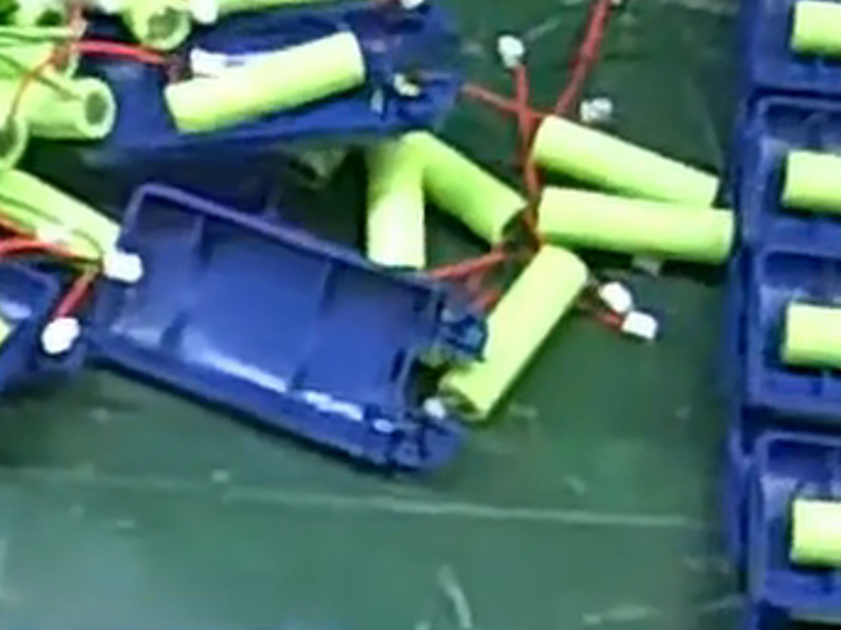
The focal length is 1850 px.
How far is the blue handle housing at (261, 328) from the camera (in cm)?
45.5
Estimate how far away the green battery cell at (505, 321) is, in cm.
46.1
